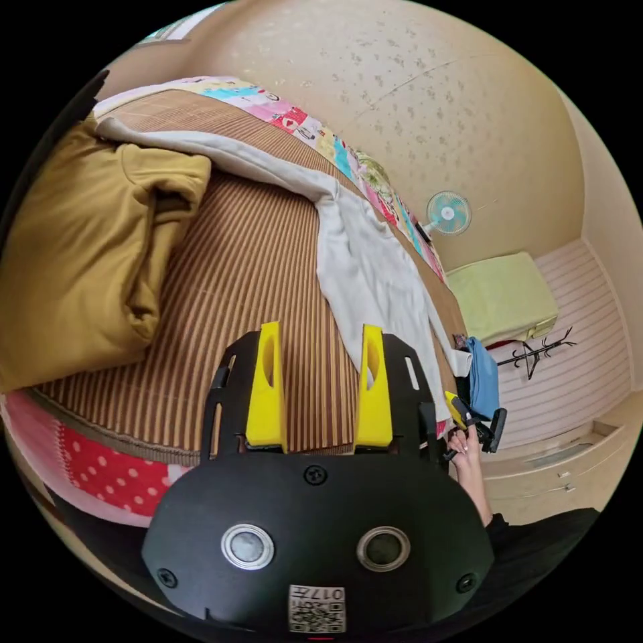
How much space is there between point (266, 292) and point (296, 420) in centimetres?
14.1

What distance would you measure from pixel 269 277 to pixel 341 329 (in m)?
0.117

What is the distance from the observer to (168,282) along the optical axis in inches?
5.35

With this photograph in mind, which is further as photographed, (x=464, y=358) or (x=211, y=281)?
(x=464, y=358)

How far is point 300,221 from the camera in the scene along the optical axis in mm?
293

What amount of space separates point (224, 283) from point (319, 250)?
0.172 meters

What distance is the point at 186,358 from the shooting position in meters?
0.131

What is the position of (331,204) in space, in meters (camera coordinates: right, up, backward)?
(0.018, 0.248, -0.334)

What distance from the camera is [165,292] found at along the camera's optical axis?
132 mm

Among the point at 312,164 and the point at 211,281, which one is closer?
the point at 211,281

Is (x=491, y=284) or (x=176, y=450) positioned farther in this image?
(x=491, y=284)

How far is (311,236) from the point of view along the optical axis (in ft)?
0.973

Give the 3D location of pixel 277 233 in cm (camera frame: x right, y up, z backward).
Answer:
(-6.6, 13.7, -25.0)

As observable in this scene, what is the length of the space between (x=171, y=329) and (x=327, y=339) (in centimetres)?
17.7

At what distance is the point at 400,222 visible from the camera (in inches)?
35.57

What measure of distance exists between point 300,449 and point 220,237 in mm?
248

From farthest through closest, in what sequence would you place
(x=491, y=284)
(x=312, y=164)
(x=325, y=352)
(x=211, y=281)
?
(x=491, y=284) > (x=312, y=164) > (x=325, y=352) > (x=211, y=281)

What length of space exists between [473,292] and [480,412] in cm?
171.8

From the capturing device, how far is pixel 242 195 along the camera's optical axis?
0.228 metres

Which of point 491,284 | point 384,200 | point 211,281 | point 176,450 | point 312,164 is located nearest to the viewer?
point 176,450

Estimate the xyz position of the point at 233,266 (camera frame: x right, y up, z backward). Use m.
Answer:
(-0.099, 0.068, -0.190)

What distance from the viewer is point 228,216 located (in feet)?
0.663

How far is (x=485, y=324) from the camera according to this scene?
1531mm
